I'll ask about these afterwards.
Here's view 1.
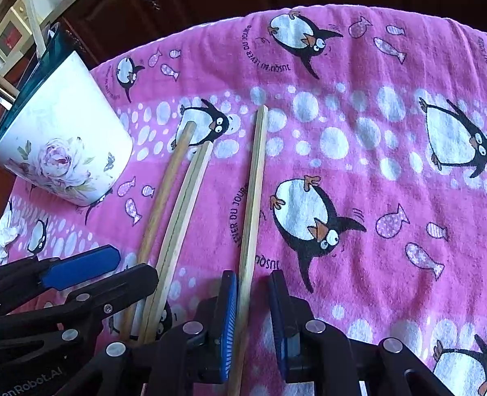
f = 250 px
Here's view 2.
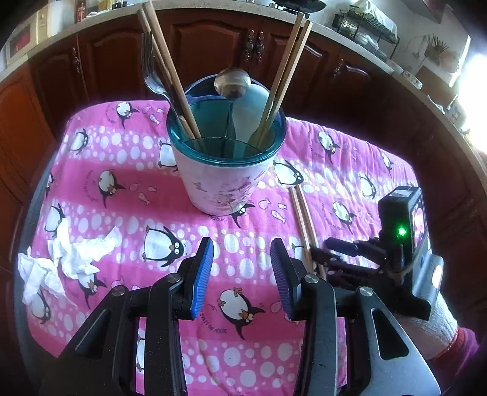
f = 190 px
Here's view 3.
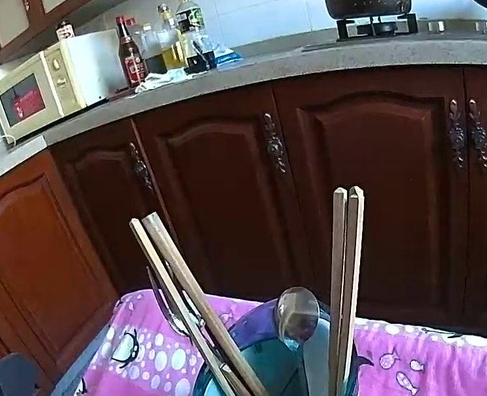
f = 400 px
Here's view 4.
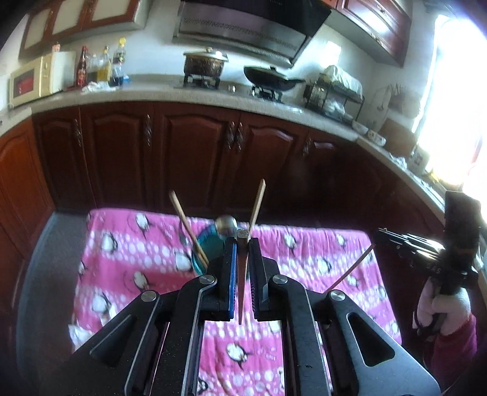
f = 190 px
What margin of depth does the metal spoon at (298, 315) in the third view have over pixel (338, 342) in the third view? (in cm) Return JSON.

{"answer_cm": 5.5}

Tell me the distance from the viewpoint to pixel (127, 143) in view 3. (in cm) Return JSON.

{"answer_cm": 109.7}

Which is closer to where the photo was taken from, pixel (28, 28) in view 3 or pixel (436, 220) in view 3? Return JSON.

{"answer": "pixel (436, 220) in view 3"}

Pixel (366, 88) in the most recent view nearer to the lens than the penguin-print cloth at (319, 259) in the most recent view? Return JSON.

{"answer": false}

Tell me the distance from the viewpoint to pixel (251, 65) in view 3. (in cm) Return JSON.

{"answer_cm": 84.5}

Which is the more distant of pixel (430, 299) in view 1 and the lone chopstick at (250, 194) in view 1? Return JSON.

{"answer": "lone chopstick at (250, 194) in view 1"}

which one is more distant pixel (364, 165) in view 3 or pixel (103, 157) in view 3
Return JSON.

{"answer": "pixel (103, 157) in view 3"}

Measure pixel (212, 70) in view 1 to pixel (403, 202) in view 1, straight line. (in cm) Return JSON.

{"answer_cm": 17.7}

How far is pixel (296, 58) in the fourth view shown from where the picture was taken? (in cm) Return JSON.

{"answer_cm": 104.1}

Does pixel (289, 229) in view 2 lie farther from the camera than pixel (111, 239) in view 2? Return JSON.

{"answer": true}

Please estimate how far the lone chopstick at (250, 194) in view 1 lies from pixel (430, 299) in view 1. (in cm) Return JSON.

{"answer_cm": 11.3}

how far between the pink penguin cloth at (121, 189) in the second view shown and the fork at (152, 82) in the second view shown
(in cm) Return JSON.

{"answer_cm": 16.5}

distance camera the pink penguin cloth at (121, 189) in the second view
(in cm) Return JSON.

{"answer_cm": 23.3}

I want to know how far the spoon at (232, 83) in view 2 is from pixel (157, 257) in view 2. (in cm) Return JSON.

{"answer_cm": 21.9}

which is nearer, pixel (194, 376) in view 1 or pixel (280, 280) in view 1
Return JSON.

{"answer": "pixel (194, 376) in view 1"}

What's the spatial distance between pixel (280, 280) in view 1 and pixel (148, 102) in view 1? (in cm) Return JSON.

{"answer_cm": 21.5}

